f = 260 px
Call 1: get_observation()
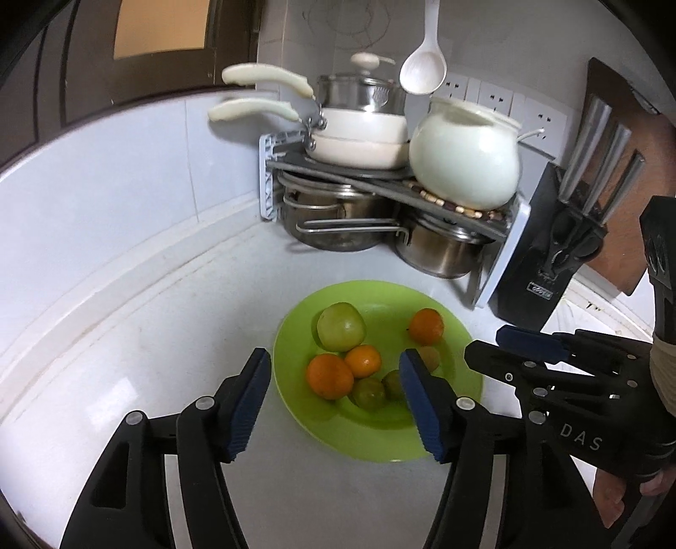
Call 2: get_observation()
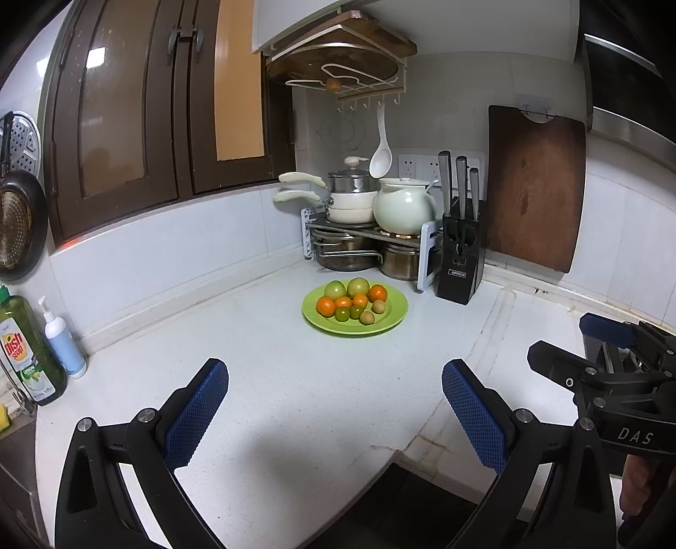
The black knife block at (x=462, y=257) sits 52 cm from the camera.
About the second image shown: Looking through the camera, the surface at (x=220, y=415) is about 31 cm away.
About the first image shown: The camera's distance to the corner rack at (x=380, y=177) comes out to 32 cm.
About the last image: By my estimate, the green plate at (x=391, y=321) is 48 cm from the camera.
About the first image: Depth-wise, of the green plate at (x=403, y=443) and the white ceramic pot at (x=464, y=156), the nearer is the green plate.
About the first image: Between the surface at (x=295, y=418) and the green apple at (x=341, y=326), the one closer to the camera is the surface at (x=295, y=418).
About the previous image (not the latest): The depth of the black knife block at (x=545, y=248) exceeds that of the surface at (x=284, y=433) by 5 cm.
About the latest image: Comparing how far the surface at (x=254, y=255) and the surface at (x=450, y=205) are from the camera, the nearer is the surface at (x=450, y=205).
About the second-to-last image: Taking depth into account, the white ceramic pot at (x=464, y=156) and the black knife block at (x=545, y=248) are 16 cm apart.
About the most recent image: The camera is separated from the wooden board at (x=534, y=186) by 46 cm.
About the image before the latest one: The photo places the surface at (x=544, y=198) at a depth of 24 cm.
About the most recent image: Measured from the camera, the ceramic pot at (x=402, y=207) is 55 cm away.
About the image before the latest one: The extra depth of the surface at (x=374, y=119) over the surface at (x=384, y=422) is 10 cm.
